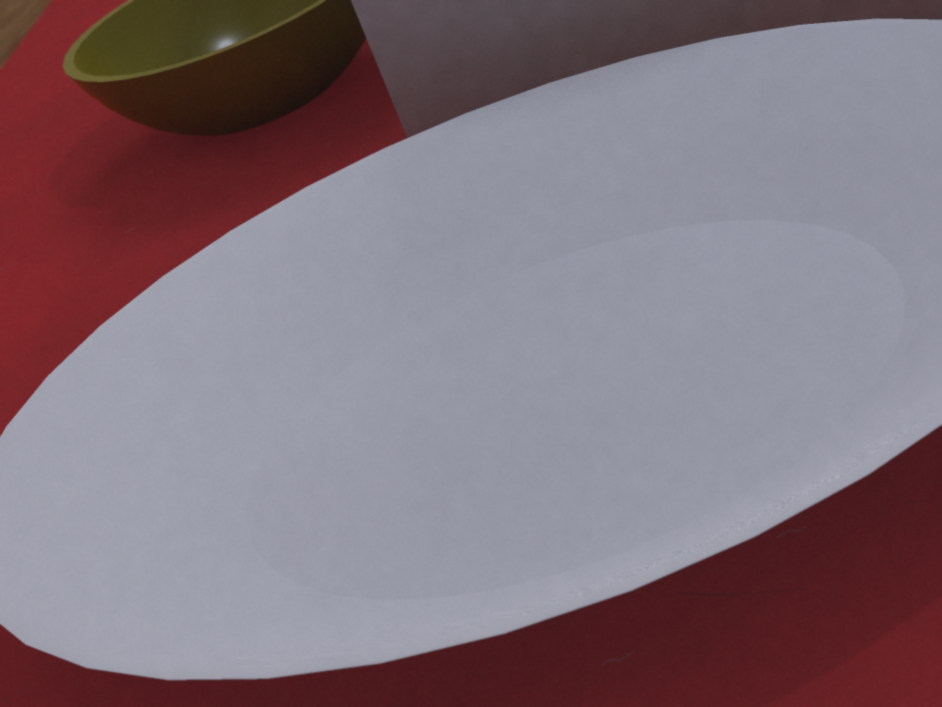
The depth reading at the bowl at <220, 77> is 68.4cm.
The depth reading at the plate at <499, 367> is 52.0cm.
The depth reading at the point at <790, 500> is 40.4cm.
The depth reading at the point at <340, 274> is 56.7cm.
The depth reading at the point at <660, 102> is 57.1cm.
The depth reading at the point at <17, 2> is 462.2cm.
